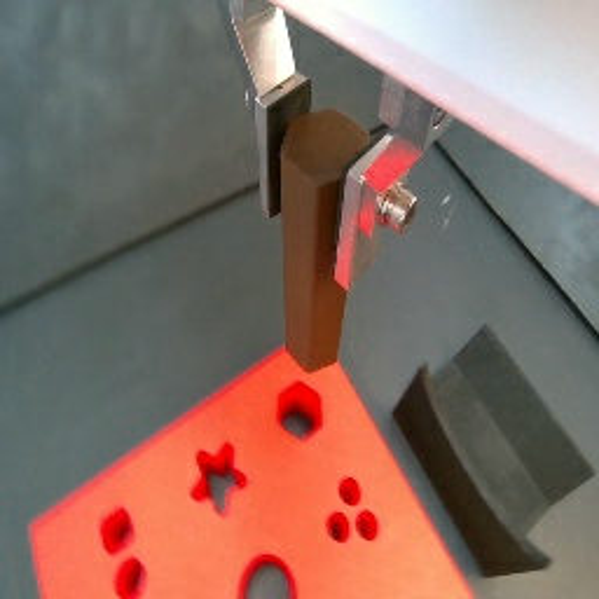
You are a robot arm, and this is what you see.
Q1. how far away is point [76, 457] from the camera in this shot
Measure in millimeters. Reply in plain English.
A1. Maybe 304 mm.

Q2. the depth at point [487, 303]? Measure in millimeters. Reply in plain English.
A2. Maybe 395 mm.

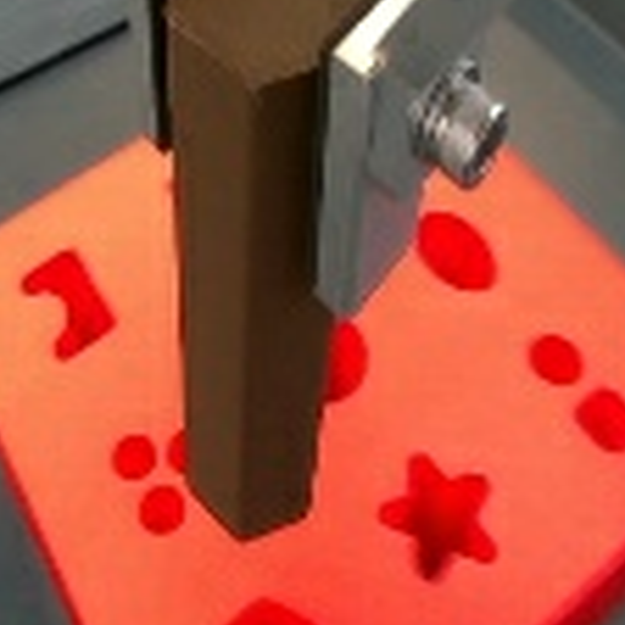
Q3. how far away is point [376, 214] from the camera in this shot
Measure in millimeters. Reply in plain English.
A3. Maybe 132 mm.

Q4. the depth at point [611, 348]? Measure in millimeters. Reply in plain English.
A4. Maybe 334 mm.

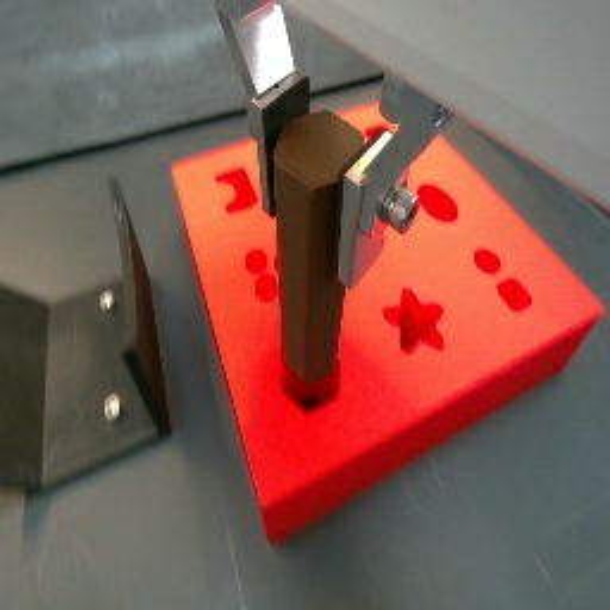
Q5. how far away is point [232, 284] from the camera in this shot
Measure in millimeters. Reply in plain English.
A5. Maybe 242 mm.

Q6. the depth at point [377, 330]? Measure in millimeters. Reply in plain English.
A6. Maybe 223 mm.

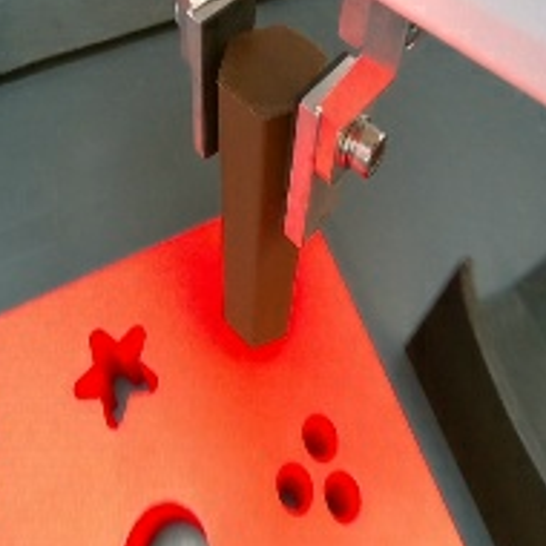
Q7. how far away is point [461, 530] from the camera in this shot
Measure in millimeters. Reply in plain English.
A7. Maybe 239 mm.

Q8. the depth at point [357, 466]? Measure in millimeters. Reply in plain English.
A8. Maybe 196 mm.

